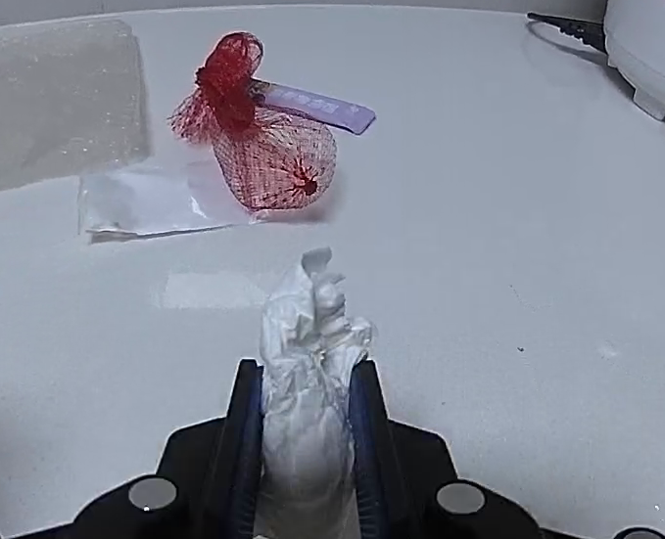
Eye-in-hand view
> Could you work out the distance between the surface at (448, 240) and the surface at (334, 135)? [inches] A rough figure will do.
4 inches
> 8 inches: is the surface at (334, 135) farther than that from the camera?
yes
> From where the camera stands, is the surface at (461, 52) or the surface at (256, 198) closer?
the surface at (256, 198)
> Need depth of the surface at (448, 240) from the camera. [inches] A rough figure will do.
12 inches
> I'd like to know which is nearer the camera: the surface at (579, 422) or the surface at (530, 267).
the surface at (579, 422)
> Compute the depth of the surface at (621, 413) in camera coordinates. [inches] A rough figure will do.
9 inches
> what's the real distance the surface at (579, 422) to the surface at (256, 198)
[inches] A rough figure will do.
7 inches
